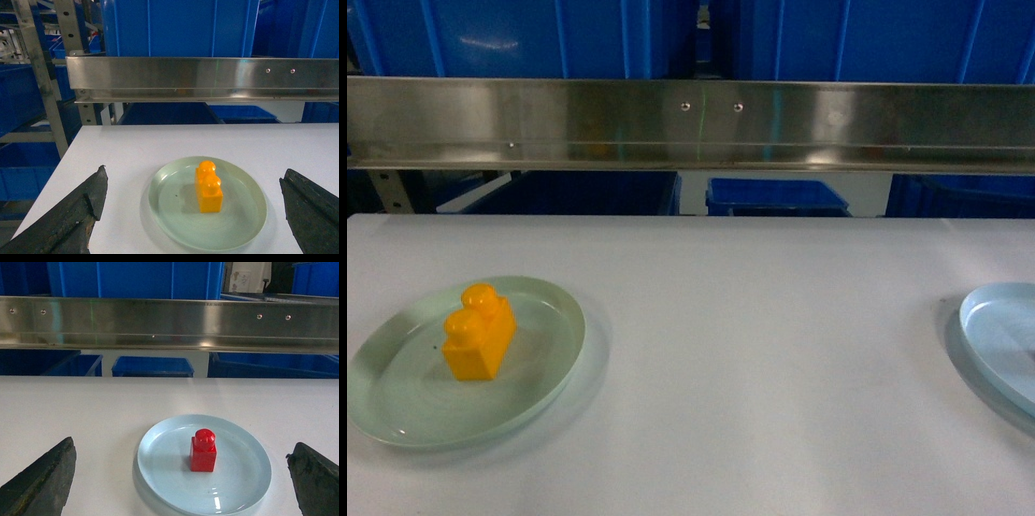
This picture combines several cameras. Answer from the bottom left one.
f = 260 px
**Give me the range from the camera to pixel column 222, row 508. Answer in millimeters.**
307mm

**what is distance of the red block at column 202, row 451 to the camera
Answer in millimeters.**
337mm

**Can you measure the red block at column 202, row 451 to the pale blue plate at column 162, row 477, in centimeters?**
6.5cm

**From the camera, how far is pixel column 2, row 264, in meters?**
0.463m

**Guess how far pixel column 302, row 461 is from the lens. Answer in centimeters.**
9.3cm

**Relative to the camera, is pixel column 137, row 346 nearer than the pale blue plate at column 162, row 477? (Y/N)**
N

